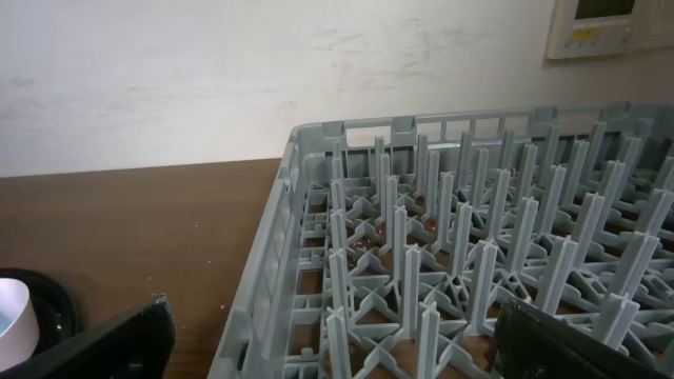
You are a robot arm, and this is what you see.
The extra depth of the point at column 324, row 254 over the point at column 98, row 343 is 29.6 cm.
The photo places the point at column 600, row 324 at a depth of 21.3 cm.
In this image, the depth of the point at column 497, row 303 is roughly 28.5 cm.
The direct distance between the point at column 182, row 97 and the point at column 98, row 343 works out to 59.3 cm.
The depth at the point at column 302, row 48 is 54.8 cm.
